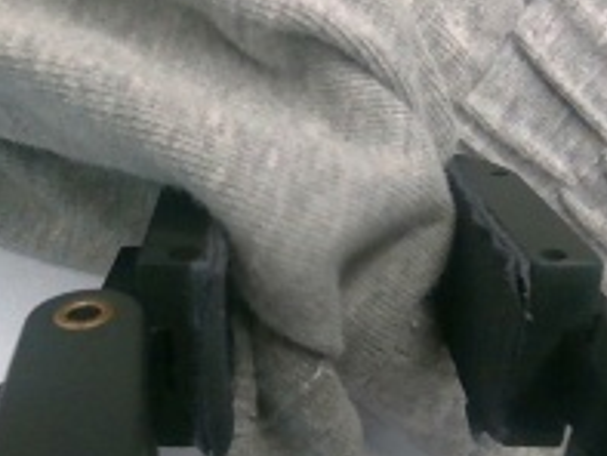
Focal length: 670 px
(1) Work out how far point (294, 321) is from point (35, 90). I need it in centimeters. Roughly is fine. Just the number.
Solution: 4
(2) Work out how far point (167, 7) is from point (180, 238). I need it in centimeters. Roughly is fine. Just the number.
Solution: 3
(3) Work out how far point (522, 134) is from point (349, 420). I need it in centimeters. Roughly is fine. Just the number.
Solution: 5
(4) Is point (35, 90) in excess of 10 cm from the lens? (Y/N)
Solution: N.
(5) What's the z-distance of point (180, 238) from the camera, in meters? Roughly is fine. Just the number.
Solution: 0.08
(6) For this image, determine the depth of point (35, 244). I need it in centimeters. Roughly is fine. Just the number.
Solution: 10
